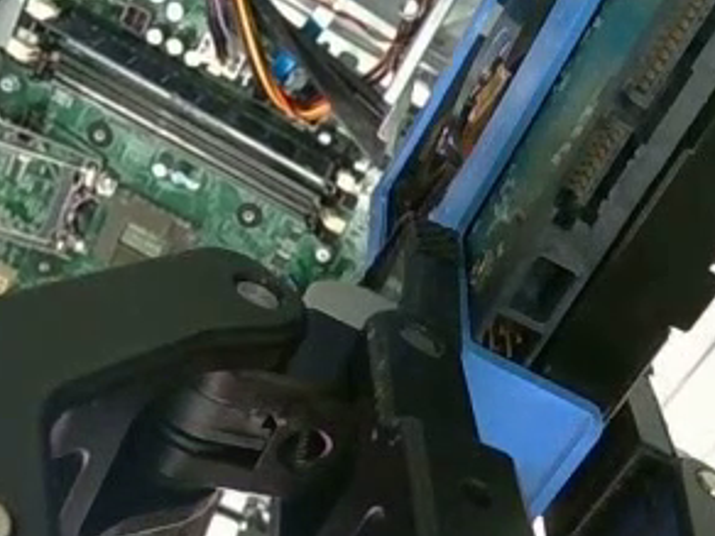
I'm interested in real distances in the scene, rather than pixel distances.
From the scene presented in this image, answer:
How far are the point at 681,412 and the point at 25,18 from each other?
14.67 inches

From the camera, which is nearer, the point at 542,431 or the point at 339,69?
the point at 542,431

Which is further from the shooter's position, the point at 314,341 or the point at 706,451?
the point at 706,451

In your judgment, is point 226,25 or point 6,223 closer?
point 226,25

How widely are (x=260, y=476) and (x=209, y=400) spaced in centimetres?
1.3

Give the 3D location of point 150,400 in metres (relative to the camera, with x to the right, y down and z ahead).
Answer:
(-0.022, 0.014, 0.104)

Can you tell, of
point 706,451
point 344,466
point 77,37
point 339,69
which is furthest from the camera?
point 706,451

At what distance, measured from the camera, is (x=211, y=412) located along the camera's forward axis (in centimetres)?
11.2

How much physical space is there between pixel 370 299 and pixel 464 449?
3.9 centimetres

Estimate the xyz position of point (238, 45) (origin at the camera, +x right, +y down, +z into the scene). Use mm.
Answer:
(-47, -89, 411)

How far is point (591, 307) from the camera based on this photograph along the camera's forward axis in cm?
12.6

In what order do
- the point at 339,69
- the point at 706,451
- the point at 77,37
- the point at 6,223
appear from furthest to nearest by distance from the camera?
the point at 706,451
the point at 6,223
the point at 77,37
the point at 339,69

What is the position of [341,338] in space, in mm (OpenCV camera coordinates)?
(-2, 9, 123)

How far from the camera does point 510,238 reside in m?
0.134

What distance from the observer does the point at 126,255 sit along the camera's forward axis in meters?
0.485

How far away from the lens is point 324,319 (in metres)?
0.124

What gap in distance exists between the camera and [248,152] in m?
0.453

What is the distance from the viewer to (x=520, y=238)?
0.429 ft

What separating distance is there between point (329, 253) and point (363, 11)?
128mm

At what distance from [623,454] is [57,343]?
0.079 meters

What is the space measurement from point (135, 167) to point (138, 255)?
0.044m

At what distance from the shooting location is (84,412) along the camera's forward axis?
0.093m

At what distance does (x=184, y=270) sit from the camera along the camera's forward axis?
0.113m
